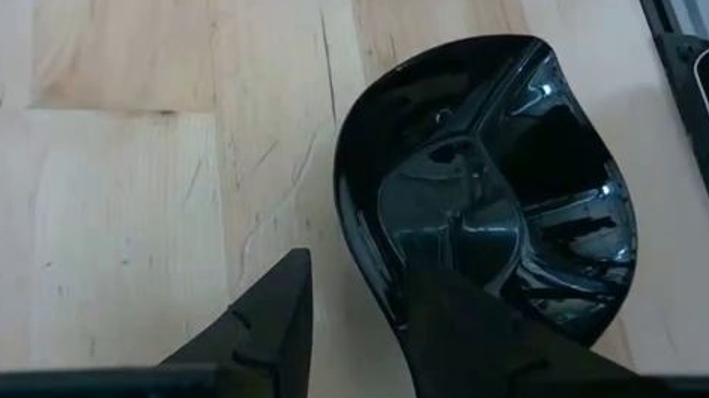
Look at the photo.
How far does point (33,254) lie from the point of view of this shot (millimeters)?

101 mm.

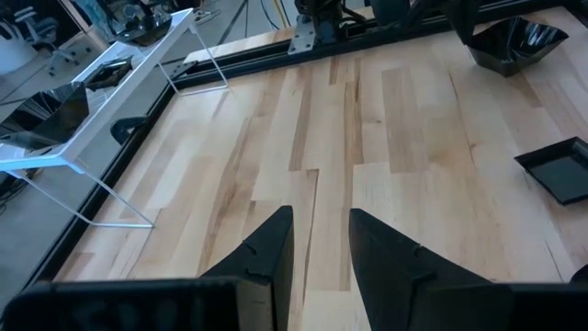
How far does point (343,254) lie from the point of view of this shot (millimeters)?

302 mm.

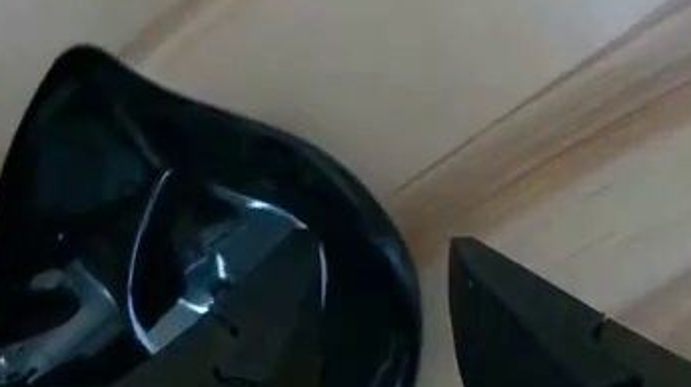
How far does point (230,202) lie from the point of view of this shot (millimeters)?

124 mm.

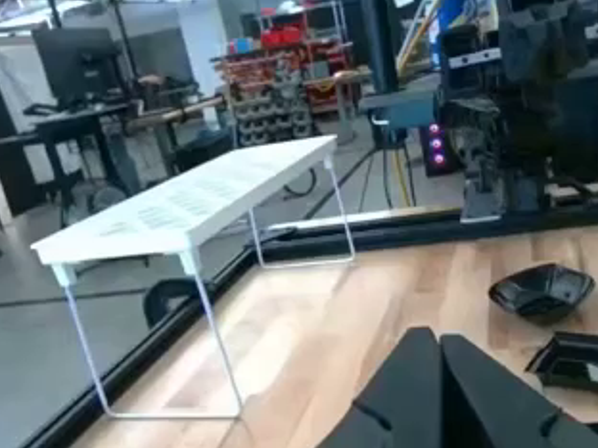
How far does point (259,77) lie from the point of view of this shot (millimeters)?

4160 mm.

